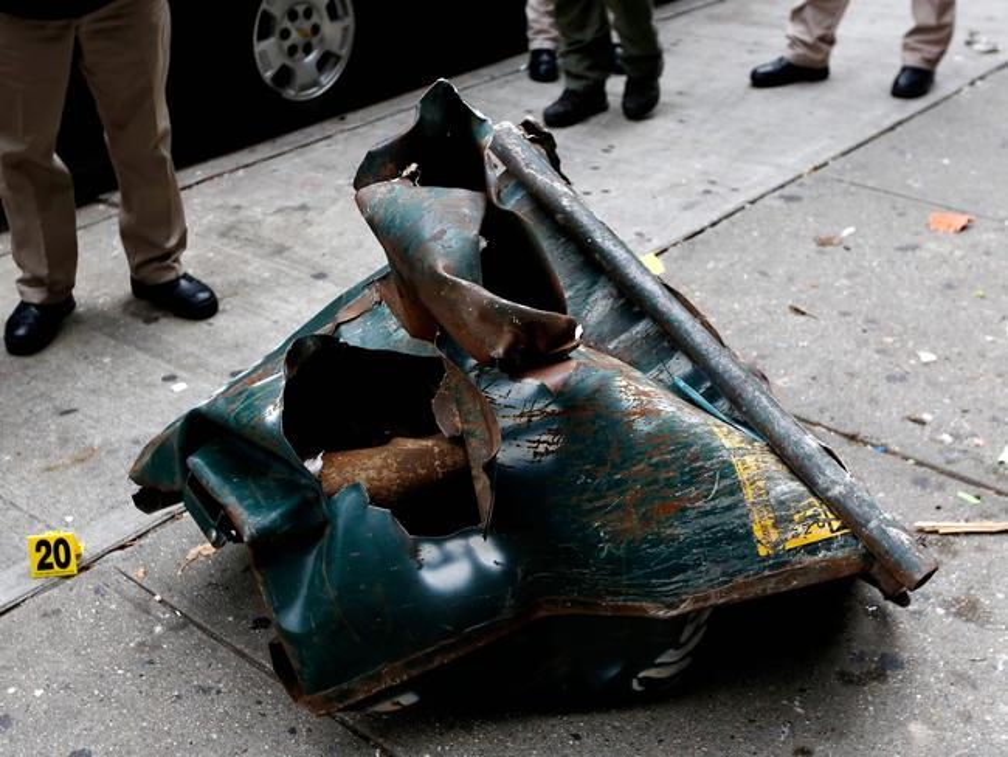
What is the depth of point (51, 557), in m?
3.125
